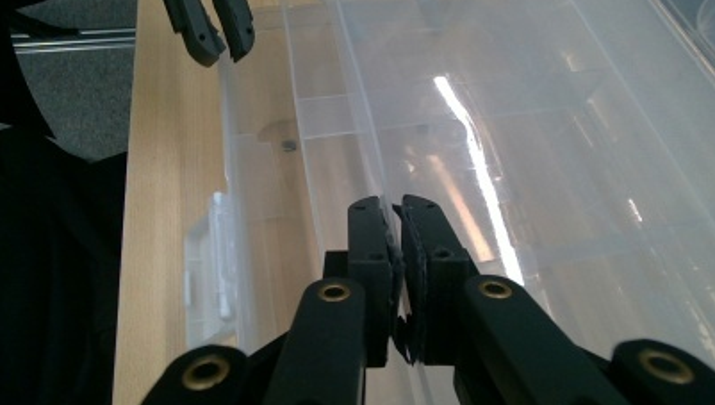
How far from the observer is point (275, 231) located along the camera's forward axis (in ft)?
0.956

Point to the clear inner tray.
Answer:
(482,129)

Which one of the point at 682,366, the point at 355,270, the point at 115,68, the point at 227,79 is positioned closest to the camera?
the point at 682,366

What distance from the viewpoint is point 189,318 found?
203 millimetres

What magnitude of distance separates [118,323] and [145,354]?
0.093ft

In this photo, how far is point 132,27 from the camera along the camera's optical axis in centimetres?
125.1

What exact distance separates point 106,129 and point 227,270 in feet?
3.701

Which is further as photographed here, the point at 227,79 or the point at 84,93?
the point at 84,93

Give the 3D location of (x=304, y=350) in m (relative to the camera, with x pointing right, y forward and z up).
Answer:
(-0.008, 0.056, -0.022)

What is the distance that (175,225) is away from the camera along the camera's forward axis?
0.288m

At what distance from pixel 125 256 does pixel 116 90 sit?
108.2cm

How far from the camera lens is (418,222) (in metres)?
0.091

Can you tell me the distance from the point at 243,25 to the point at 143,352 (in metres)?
0.209

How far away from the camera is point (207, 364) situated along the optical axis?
0.183 feet

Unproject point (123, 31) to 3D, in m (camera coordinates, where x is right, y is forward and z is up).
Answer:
(-0.743, 1.227, 0.545)

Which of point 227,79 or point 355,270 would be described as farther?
point 227,79

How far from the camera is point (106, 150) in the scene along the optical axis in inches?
41.03

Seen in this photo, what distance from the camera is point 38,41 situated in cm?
118.9
